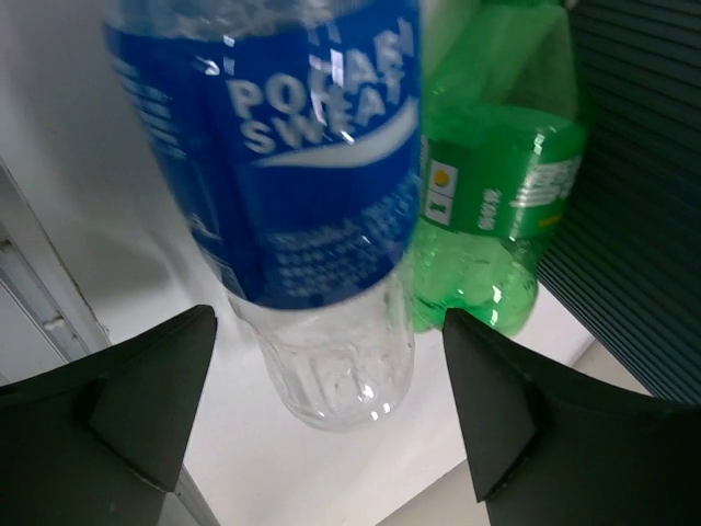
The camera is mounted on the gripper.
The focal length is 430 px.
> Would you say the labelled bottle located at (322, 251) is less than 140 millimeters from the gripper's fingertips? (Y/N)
Y
